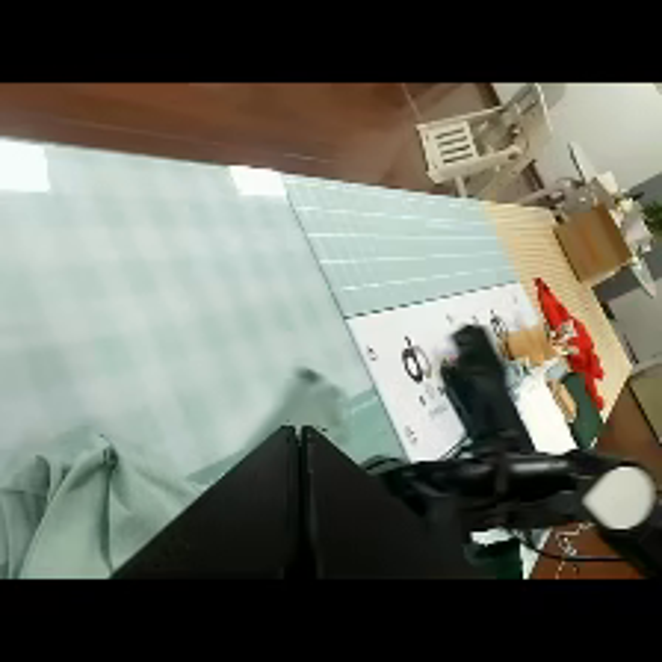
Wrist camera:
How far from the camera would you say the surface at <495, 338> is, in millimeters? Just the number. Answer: 1656
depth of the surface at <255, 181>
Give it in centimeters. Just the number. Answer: 106.0
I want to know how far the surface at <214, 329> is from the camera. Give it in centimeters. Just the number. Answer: 82.9
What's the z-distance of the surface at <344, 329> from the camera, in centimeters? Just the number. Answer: 108.6
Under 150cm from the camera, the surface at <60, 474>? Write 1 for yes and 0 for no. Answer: 1
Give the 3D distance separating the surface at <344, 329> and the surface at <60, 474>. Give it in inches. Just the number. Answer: 22.8
